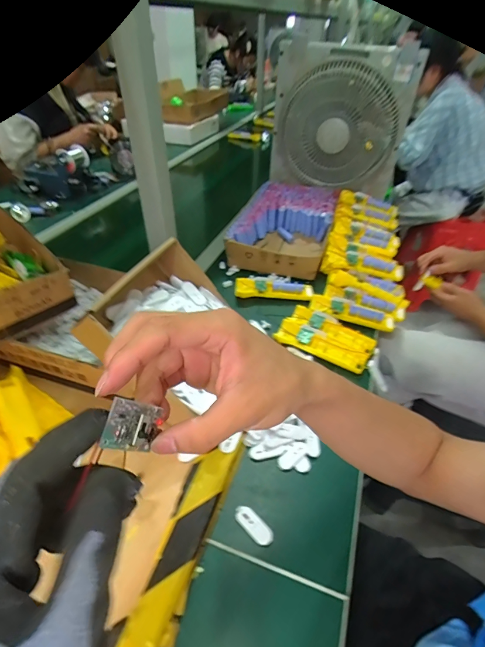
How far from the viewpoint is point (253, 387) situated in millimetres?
212

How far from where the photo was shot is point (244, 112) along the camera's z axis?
85.36 inches

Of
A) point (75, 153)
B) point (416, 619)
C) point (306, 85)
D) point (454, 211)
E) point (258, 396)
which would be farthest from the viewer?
point (454, 211)

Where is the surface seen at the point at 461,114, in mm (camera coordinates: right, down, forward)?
(813, -774, 1322)

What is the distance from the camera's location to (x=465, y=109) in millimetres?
1299

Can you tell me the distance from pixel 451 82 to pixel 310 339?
1407 mm

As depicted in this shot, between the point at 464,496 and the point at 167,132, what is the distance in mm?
1628

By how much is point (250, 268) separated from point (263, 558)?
57.9cm

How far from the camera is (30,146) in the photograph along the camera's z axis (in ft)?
4.318

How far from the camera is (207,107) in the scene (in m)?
1.657

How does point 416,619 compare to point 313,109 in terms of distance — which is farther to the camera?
point 313,109

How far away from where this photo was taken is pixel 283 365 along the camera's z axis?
0.230m

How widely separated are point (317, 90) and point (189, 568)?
1.009 m

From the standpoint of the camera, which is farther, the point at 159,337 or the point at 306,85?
the point at 306,85

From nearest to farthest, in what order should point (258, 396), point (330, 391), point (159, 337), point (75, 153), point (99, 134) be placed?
point (159, 337) < point (258, 396) < point (330, 391) < point (75, 153) < point (99, 134)

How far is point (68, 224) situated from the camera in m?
1.057

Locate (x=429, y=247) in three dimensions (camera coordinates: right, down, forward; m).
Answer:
(1.134, -0.461, 2.167)

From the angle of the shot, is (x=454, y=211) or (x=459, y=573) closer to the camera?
(x=459, y=573)

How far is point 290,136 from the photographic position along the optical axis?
999mm

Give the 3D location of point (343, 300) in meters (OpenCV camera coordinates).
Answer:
(0.203, -0.046, 0.716)

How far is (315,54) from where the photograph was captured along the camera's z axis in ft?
2.958

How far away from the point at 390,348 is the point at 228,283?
1.270 ft

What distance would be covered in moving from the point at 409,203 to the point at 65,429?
2.056m
